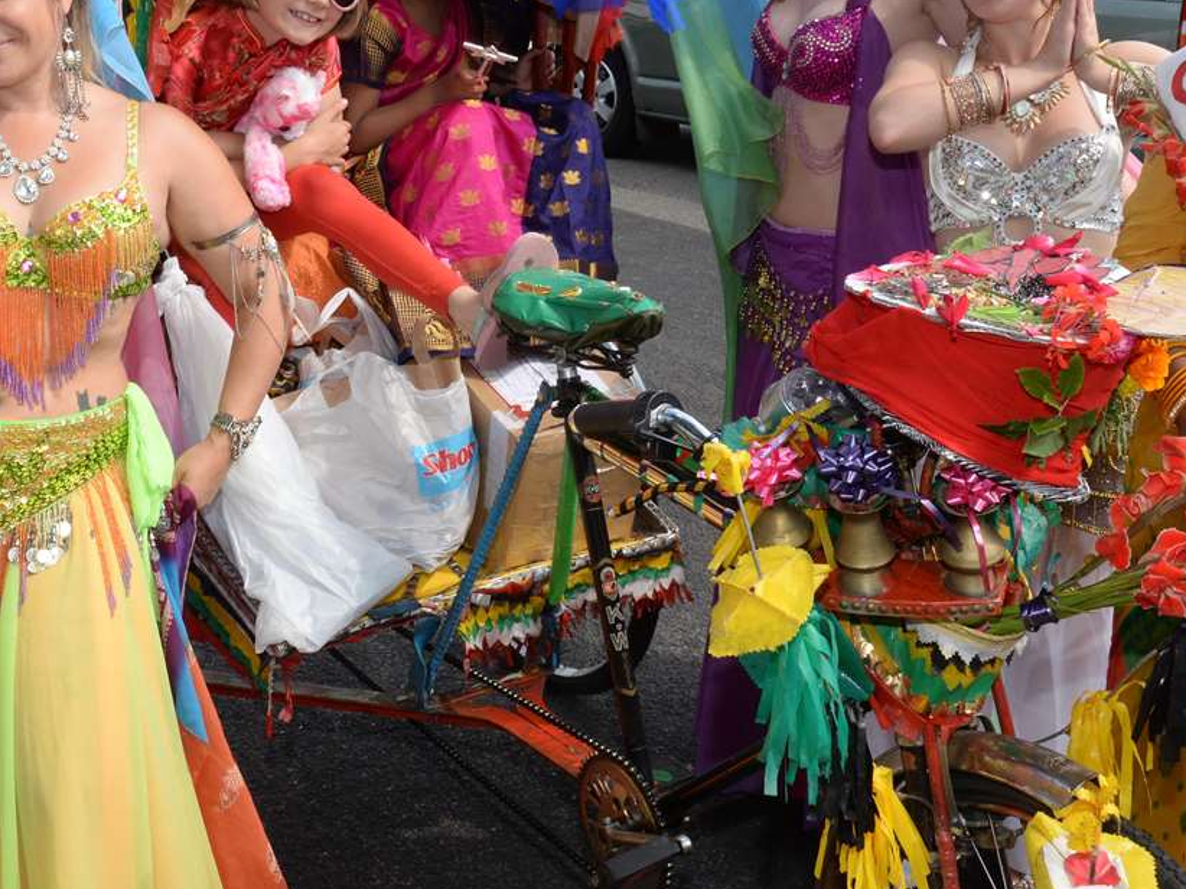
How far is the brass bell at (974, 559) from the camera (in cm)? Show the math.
Edge pixels: (974, 518), (974, 599)
Physical size ≈ 10.1 cm
Size in the image = 599 − 518 = 81 px
Focal length ≈ 1730 px
Distance from the camera = focal length × physical size / size in the image = 1730 × 10.1 / 81 = 215.7 cm
